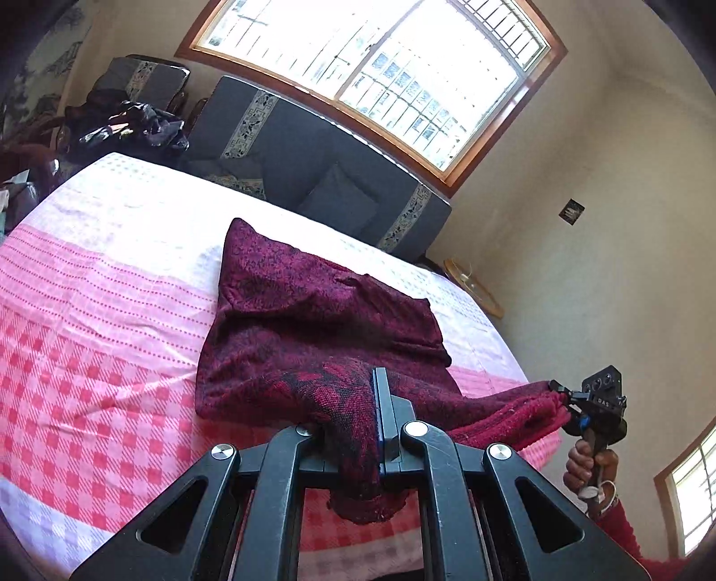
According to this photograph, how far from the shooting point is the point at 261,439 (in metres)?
0.228

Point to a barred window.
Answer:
[381, 67]

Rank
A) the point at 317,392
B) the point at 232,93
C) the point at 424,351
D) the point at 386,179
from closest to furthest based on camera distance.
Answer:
the point at 317,392 < the point at 424,351 < the point at 232,93 < the point at 386,179

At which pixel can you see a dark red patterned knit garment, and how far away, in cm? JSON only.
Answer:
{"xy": [313, 309], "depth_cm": 35.2}

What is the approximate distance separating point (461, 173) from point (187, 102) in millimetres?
1717

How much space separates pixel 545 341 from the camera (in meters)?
1.505

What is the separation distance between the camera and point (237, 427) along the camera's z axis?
22.3 cm

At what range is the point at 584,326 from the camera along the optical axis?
4.239 ft

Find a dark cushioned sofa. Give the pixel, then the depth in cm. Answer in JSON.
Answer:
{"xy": [313, 166], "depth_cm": 122.8}

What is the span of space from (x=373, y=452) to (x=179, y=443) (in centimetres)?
20.2

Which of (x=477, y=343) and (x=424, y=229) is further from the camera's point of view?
(x=424, y=229)

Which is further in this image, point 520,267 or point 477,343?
point 520,267

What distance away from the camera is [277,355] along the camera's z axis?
28.9cm

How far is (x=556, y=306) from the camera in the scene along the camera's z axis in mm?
1496

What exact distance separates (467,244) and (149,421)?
2.154m

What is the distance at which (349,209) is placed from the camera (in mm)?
1309

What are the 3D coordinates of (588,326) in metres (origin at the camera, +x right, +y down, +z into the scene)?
(1.429, 0.148, 1.271)

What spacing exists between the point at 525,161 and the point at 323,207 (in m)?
1.596

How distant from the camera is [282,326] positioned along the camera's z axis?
32.4cm

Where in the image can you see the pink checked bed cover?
(103, 371)

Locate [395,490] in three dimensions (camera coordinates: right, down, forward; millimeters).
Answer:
(11, 58, 70)
